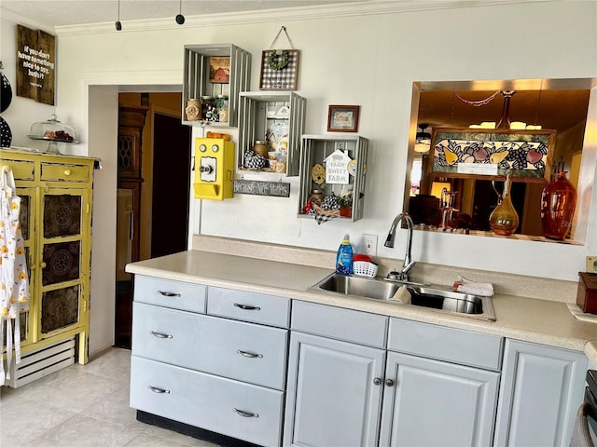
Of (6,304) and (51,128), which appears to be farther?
(51,128)

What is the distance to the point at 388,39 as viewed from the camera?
2.37m

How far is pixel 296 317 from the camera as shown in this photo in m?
2.00

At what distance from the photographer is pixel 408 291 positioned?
85.2 inches

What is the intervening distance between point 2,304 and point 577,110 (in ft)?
17.9

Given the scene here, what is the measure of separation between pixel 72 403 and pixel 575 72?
3.25m

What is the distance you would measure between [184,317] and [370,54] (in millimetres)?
1726

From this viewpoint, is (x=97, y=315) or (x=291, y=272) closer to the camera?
(x=291, y=272)

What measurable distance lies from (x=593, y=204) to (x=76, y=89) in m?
3.26

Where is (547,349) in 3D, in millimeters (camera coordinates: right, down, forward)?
(927, 471, 1625)

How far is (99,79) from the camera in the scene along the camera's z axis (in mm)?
3012

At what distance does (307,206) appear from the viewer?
96.1 inches

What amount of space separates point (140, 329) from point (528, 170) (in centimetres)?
230

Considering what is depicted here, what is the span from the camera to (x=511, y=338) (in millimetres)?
1665

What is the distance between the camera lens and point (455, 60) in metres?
2.25

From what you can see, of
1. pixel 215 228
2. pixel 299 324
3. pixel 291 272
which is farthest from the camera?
pixel 215 228

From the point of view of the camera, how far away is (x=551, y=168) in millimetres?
2408

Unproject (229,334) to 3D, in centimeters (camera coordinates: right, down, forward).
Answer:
(-33, 54, 212)

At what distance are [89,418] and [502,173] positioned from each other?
270 centimetres

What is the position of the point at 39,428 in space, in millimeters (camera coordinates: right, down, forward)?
(-1384, 1100, 2330)

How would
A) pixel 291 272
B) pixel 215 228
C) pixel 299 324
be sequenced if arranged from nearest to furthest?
pixel 299 324
pixel 291 272
pixel 215 228

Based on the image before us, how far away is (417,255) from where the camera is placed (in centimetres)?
239
